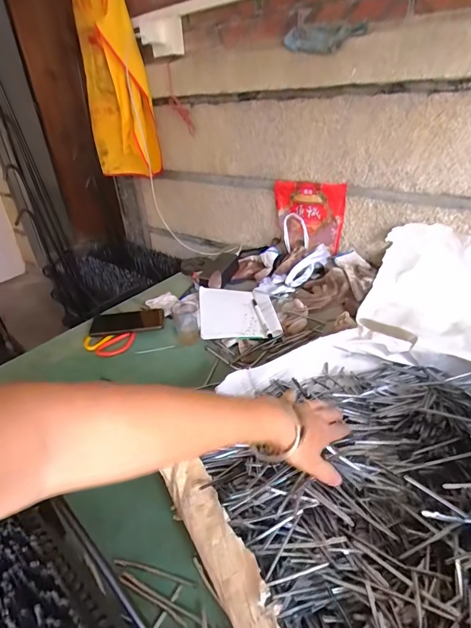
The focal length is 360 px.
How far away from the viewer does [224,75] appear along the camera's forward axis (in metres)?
1.07

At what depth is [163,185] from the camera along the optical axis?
4.442 ft

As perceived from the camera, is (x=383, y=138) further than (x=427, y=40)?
Yes

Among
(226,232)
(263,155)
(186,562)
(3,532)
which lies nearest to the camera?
(3,532)

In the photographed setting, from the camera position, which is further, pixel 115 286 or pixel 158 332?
pixel 115 286

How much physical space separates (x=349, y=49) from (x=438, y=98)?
0.698 feet

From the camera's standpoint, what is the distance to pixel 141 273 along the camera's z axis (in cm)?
141.1

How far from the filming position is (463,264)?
0.83 metres

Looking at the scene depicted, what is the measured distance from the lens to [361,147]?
887 millimetres

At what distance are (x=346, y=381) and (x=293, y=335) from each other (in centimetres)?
16.2

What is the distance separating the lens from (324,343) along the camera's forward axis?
643 millimetres

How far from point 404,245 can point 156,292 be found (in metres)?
0.65

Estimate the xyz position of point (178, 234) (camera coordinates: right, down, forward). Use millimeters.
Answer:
(-221, -309, 1410)

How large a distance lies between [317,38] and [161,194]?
765 millimetres

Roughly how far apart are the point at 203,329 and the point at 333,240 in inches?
19.03

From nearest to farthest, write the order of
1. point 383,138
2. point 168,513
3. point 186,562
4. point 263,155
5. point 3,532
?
1. point 3,532
2. point 186,562
3. point 168,513
4. point 383,138
5. point 263,155

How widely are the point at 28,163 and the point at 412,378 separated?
2.19m

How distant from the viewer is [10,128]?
1.88m

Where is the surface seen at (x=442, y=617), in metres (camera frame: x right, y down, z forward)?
(0.180, 0.264, 0.316)

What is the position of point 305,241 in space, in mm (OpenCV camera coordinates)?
(200, -205, 1031)

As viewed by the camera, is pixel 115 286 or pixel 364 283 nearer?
pixel 364 283

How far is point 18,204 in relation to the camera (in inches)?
89.31

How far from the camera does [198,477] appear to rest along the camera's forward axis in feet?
1.51
